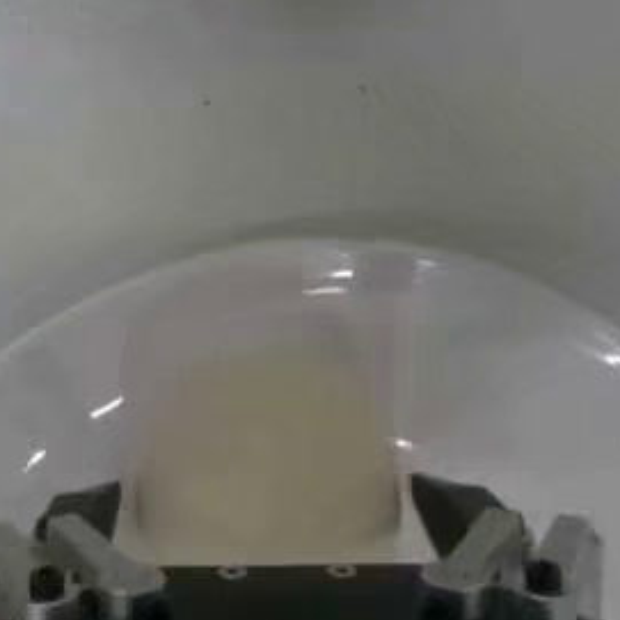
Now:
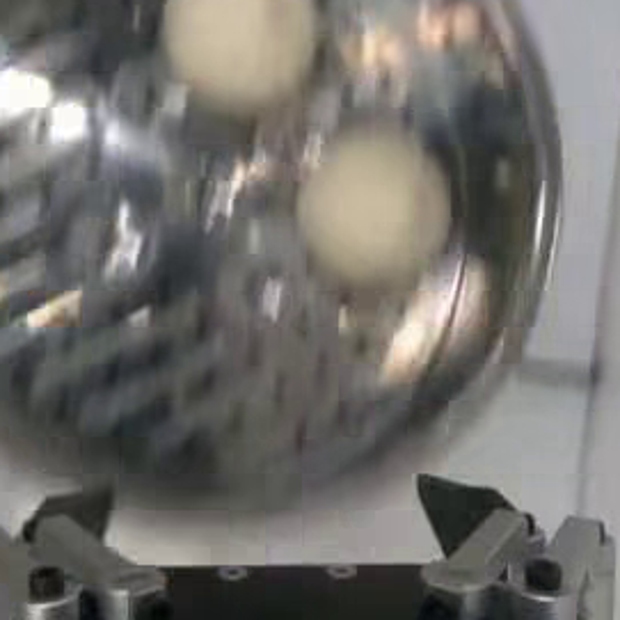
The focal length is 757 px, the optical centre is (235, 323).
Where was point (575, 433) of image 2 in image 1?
out of view
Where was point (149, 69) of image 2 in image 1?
out of view
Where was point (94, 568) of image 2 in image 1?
on the gripper
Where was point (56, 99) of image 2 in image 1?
out of view
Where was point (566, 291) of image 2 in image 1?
out of view
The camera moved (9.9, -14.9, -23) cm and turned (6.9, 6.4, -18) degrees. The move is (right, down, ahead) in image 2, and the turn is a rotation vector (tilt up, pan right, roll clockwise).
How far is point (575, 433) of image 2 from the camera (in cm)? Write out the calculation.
Same point in image 1: out of view, so can't triangulate
Estimated depth ≈ 55.1 cm
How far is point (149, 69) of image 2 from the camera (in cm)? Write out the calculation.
Same point in image 1: out of view, so can't triangulate
Estimated depth ≈ 36.7 cm
